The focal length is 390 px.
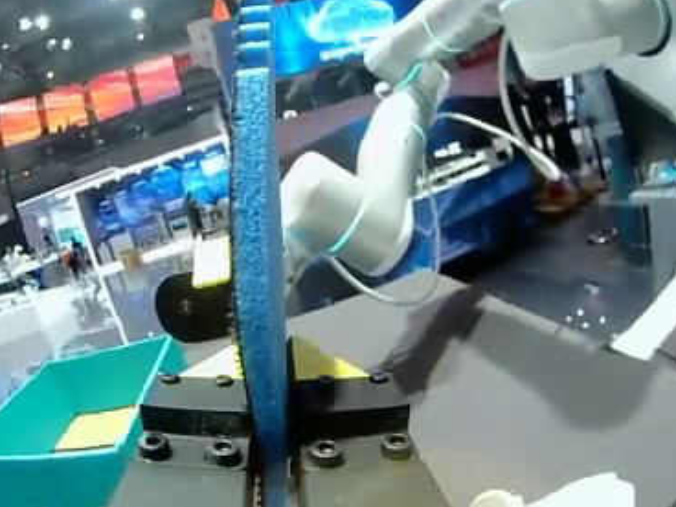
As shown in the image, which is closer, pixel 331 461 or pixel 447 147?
pixel 331 461

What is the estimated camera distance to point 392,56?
0.608 metres

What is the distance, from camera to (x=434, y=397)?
1.737ft

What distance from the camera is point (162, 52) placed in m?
4.875

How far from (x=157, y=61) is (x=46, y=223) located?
300.8 centimetres

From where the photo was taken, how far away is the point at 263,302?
7.0 centimetres

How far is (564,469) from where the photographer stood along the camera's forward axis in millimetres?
311

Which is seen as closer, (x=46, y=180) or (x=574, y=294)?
(x=574, y=294)

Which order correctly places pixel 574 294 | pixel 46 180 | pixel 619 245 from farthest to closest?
1. pixel 46 180
2. pixel 619 245
3. pixel 574 294

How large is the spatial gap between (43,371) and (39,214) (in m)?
5.556

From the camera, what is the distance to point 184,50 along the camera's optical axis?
4980 mm

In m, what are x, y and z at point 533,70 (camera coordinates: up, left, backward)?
(0.194, -0.227, -0.363)

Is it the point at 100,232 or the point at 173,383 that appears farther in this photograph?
the point at 100,232

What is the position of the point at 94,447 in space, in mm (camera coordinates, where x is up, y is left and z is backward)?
(-365, 410, -530)

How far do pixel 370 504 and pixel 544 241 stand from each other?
3.201m

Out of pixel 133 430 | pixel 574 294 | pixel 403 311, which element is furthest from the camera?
pixel 574 294

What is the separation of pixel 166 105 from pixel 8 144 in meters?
2.735

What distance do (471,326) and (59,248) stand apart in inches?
231.29

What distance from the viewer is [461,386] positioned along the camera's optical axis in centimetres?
53.1

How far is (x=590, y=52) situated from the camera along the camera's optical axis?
1.038ft

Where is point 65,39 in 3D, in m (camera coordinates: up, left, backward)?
(3.095, 4.047, -4.087)

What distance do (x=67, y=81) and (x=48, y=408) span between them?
6020mm

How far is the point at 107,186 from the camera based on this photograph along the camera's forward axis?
4848 mm
